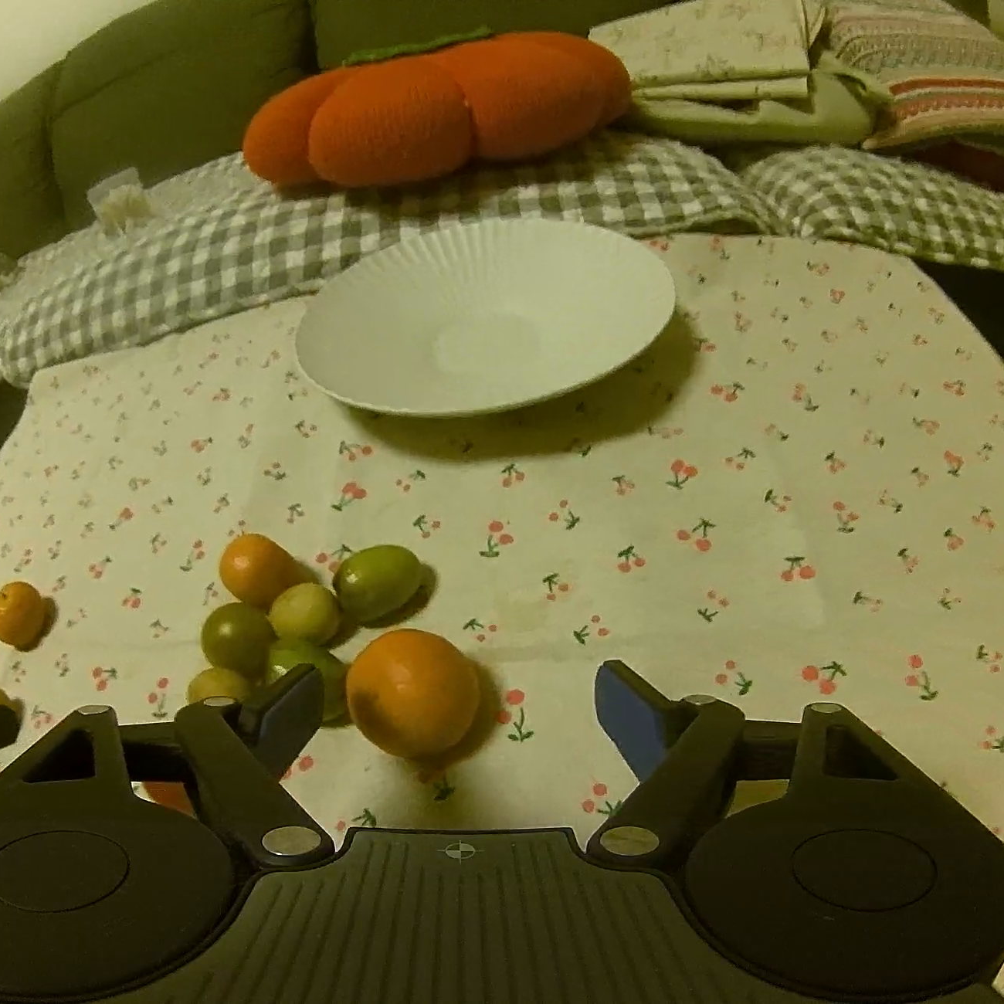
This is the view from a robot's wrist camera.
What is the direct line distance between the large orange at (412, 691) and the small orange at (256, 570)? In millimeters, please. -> 87
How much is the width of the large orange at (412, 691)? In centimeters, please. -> 4
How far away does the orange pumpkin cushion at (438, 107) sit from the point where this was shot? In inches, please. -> 13
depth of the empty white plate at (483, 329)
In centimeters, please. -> 33
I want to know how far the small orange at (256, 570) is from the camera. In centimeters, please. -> 21
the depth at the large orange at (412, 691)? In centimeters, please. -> 17
